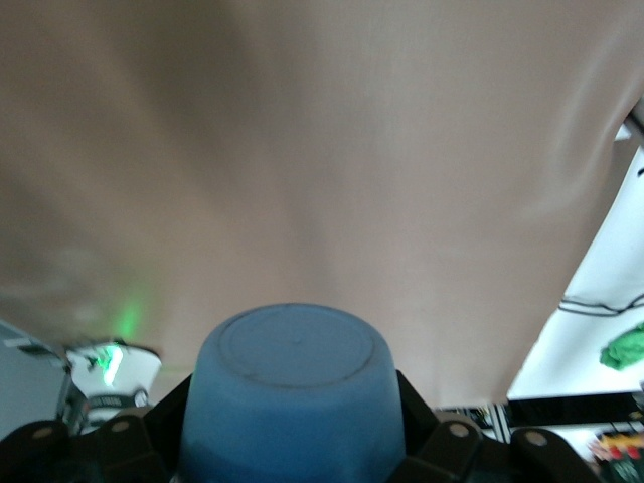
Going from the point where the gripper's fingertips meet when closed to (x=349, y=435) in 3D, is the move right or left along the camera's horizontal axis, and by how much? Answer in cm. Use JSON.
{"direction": "right", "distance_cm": 1.7}

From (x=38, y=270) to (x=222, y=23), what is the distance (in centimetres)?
57.1

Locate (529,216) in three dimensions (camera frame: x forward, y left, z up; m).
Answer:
(0.576, -0.304, 0.043)

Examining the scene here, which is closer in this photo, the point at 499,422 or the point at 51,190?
the point at 51,190

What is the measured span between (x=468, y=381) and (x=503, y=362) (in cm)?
15.5

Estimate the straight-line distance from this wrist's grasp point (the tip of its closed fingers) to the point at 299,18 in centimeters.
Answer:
33.4

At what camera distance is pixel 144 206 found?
1.807ft

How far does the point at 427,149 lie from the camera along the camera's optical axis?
47.7cm

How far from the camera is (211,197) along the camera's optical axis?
0.537m

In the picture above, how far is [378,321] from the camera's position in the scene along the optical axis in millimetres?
836

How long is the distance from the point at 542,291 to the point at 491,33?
547mm

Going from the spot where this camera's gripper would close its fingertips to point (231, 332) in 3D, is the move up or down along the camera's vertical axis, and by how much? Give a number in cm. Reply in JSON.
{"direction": "up", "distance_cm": 3.2}

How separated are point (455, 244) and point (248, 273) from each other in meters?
0.354

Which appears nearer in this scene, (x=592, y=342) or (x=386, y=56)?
(x=386, y=56)

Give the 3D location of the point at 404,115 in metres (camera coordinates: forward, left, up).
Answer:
(0.439, -0.089, 0.148)

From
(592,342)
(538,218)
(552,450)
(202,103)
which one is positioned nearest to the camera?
(552,450)

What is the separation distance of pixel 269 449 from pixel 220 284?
632mm

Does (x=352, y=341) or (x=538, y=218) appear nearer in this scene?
(x=352, y=341)

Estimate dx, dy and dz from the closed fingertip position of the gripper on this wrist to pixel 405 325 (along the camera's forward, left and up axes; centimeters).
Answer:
(69.1, -18.5, -11.2)

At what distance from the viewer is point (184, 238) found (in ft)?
2.002

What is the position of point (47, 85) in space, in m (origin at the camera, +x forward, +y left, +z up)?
(0.405, 0.290, 0.168)

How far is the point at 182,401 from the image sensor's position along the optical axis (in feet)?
0.403

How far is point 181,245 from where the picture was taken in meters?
0.622

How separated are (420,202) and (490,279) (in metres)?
0.262

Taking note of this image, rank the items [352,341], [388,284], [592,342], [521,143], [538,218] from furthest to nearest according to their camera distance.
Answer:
[592,342], [388,284], [538,218], [521,143], [352,341]

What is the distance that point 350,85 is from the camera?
410mm

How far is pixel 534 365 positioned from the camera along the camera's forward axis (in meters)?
1.080
